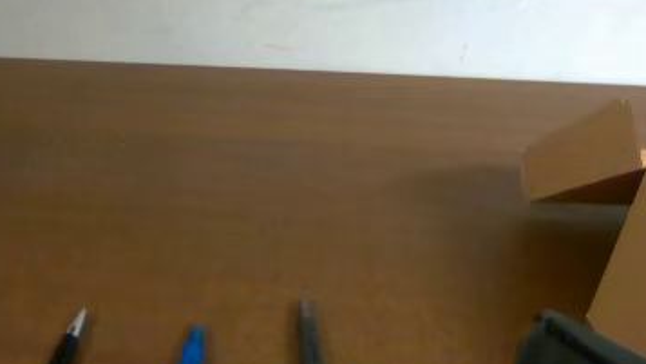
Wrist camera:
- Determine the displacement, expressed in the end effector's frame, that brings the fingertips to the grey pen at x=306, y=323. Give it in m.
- right: 0.035m, down: 0.158m, forward: 0.170m
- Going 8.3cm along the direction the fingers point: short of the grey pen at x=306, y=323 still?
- yes
